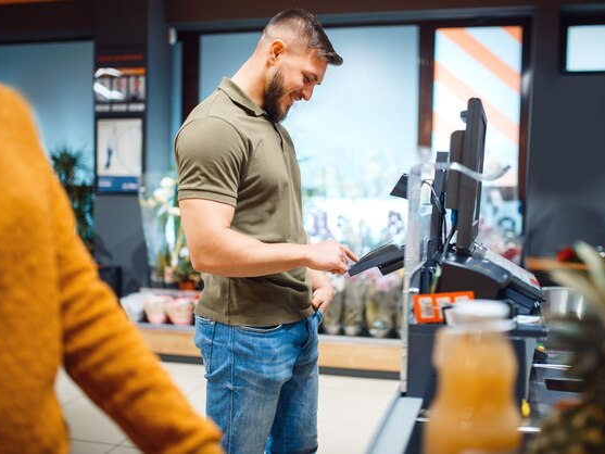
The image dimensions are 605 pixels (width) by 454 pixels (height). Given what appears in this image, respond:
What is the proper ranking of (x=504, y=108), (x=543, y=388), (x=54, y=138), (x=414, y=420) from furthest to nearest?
(x=54, y=138), (x=504, y=108), (x=543, y=388), (x=414, y=420)

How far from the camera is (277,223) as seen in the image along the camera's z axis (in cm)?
183

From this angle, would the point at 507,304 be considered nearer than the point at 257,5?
Yes

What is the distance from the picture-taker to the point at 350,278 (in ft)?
14.1

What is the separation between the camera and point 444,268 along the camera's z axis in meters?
1.36

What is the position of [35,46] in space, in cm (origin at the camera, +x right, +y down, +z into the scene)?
(-260, -176, 633)

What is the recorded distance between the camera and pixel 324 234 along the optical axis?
4.45 m

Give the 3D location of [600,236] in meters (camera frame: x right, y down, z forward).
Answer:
(2.23, 0.07, 4.82)

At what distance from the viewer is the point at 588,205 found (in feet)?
15.8

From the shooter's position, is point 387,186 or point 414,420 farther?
point 387,186

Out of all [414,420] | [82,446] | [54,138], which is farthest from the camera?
[54,138]

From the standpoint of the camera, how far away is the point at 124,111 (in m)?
5.23

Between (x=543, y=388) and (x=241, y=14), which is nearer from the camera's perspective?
(x=543, y=388)

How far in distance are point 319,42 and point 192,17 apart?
377cm

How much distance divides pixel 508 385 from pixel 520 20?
4819 mm

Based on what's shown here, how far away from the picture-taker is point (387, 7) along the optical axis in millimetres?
5024

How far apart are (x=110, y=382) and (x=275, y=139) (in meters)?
1.17

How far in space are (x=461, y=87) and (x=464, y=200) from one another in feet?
13.0

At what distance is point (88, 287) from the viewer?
33.1 inches

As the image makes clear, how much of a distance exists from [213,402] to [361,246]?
8.88ft

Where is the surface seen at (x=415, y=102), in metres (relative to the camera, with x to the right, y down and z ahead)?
(0.91, -1.01, 5.22)

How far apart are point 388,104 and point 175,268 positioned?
2151mm

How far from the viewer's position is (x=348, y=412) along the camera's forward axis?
364cm
